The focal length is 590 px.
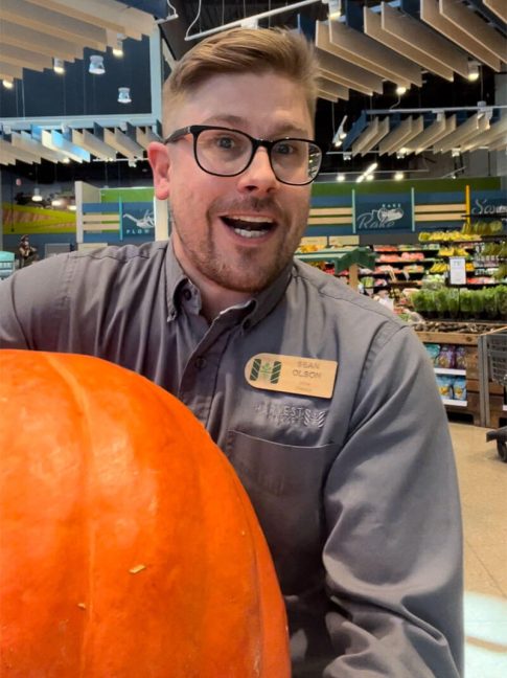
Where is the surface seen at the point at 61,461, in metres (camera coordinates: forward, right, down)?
(0.59, -0.19, 0.12)

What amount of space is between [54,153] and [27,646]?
1301 centimetres

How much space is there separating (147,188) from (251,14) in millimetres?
4682

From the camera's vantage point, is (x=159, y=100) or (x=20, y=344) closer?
(x=20, y=344)

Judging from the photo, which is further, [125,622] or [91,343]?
[91,343]

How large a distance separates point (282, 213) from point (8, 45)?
5456 mm

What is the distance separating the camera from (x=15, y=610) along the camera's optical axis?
1.65ft

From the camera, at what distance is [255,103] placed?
1.01m

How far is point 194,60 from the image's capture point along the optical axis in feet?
3.40

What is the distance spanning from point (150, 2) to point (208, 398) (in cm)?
416

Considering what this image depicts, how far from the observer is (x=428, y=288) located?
324 inches

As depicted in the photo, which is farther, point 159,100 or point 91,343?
point 159,100

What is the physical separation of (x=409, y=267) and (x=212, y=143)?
15.5 meters

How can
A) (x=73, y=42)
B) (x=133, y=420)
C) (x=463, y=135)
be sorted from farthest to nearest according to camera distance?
(x=463, y=135), (x=73, y=42), (x=133, y=420)

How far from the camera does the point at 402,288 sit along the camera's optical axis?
51.6 ft

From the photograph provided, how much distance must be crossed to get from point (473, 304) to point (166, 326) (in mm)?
6265

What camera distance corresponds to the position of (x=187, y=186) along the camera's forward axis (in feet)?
3.48

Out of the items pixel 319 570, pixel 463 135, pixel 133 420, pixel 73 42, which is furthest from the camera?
pixel 463 135

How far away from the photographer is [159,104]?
1185cm

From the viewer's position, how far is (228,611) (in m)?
0.59

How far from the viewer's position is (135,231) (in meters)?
13.5

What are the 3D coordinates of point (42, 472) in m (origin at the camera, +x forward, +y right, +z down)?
(0.57, -0.20, 0.13)

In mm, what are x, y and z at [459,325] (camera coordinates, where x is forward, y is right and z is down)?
(6539, 2265, -144)
